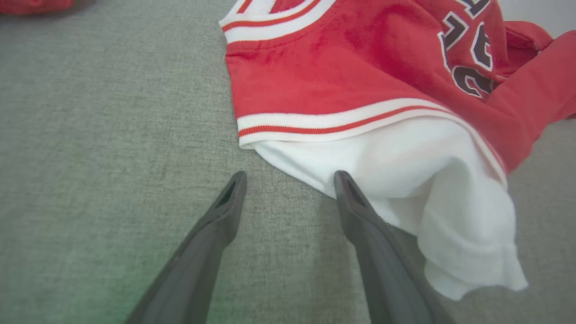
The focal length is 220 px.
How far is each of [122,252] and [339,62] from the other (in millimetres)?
147

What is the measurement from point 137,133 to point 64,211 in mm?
44

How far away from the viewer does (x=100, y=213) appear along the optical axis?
3.36 inches

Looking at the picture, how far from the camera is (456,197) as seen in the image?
82 mm

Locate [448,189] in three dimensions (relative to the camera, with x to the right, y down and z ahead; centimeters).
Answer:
(6.4, 0.7, 8.5)

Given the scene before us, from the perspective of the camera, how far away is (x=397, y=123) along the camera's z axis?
10.9 centimetres

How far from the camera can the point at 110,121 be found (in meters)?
0.103

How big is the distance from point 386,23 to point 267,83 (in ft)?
0.271

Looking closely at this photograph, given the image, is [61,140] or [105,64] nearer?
[61,140]

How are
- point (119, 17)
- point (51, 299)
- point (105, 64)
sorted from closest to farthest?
1. point (51, 299)
2. point (105, 64)
3. point (119, 17)

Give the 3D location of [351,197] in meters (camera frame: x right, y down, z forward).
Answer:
(0.025, 0.010, 0.088)

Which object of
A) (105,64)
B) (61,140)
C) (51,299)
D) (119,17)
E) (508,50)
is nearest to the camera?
(51,299)

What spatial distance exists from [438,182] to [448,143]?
1.8 cm

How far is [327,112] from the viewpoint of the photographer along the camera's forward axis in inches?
4.67

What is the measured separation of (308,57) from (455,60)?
0.130 metres

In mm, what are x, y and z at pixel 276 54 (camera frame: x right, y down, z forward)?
(-7, -72, 133)

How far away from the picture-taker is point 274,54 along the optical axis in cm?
13.2

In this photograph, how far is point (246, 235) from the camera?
0.095 m

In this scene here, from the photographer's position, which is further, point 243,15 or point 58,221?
point 243,15

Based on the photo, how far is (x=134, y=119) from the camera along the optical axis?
0.107 m

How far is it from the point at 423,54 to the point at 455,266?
0.115 meters

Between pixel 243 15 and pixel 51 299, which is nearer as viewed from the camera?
pixel 51 299

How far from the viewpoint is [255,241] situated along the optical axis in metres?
0.094
